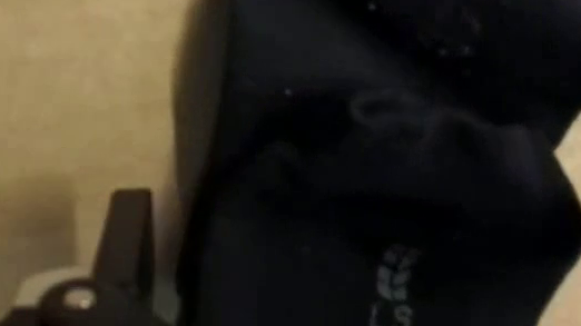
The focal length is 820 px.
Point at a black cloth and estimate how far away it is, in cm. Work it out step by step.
Pixel: (431, 37)
Edge pixels: (218, 111), (564, 176)
Apparent span = √((564 − 218)² + (176 − 111)²) = 352 px
True span ≈ 7.0 cm
Distance from the camera = focal length × true span ÷ apparent span = 820 × 7.0 ÷ 352 = 16.3 cm
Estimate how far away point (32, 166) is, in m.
0.172
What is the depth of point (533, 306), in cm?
17.5
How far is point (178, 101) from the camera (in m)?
0.171
